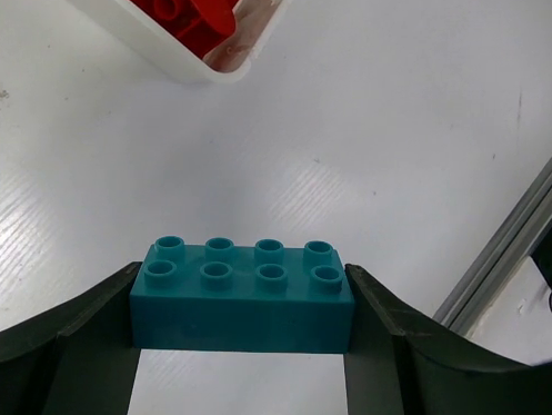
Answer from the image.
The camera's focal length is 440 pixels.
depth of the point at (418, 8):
37 cm
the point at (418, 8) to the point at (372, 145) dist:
12 cm
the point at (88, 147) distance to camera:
27 cm
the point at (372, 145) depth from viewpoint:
37 cm
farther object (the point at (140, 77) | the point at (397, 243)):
the point at (397, 243)
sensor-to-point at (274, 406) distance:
35 cm
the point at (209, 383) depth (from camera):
32 cm
